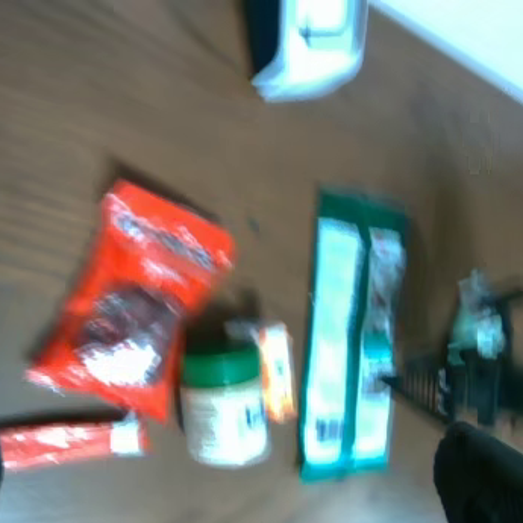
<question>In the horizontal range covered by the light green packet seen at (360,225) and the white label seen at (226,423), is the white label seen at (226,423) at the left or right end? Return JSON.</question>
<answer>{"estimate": "left"}</answer>
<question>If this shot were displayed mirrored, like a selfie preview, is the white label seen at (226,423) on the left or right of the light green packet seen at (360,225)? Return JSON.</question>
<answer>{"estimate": "right"}</answer>
